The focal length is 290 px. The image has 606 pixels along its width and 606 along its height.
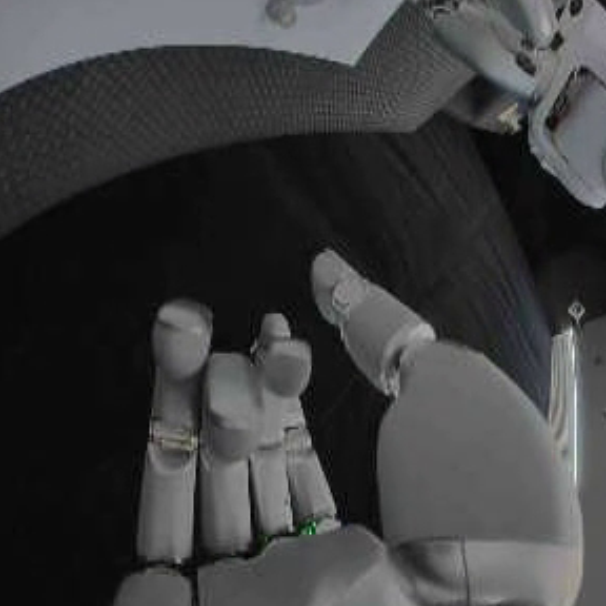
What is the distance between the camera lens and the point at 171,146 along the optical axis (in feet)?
0.896

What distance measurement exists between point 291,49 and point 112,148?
18.5 cm

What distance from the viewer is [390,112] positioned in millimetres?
547

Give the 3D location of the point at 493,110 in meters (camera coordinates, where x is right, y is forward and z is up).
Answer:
(0.933, 1.155, 0.847)

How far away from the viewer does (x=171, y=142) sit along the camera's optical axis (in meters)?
0.268

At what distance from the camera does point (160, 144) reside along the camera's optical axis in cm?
25.9

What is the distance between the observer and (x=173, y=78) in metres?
0.206

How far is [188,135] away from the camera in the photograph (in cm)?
27.8

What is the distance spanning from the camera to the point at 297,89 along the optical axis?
0.328m

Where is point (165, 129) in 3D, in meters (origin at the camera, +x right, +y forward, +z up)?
(-0.135, 0.247, 0.138)

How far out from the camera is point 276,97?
320 millimetres

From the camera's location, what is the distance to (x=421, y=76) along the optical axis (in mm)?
463

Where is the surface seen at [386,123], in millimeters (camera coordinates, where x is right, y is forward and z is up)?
(175, 584, 330)

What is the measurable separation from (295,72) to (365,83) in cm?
15.5
